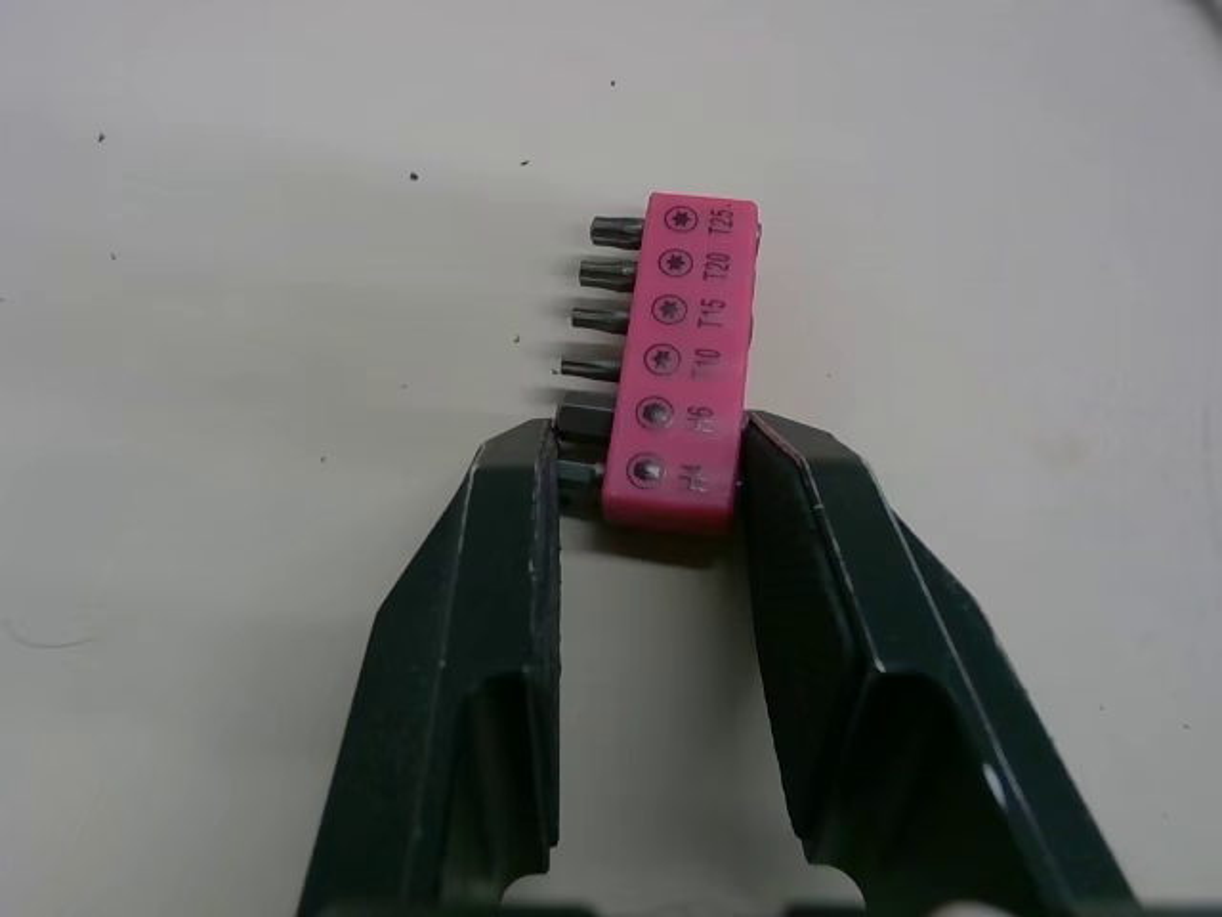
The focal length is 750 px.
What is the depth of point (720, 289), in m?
0.10
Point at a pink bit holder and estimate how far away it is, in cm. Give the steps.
Pixel: (686, 352)
Endpoints: (623, 356), (746, 370)
Span in the image = sqrt((746 - 623)**2 + (370 - 356)**2) = 124 px
Real span ~ 1.5 cm
Distance from the camera = focal length * real span / span in the image = 750 * 1.5 / 124 = 9.1 cm
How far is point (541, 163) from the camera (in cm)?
11.9
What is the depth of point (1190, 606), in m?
0.09
